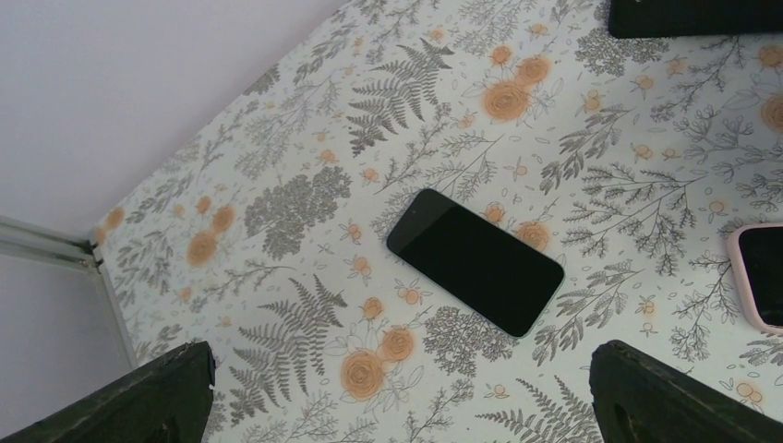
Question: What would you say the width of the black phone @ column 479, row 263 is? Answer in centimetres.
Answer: 6.8 cm

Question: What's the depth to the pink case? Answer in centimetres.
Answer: 29.0 cm

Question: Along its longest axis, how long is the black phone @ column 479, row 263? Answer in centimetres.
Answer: 14.6 cm

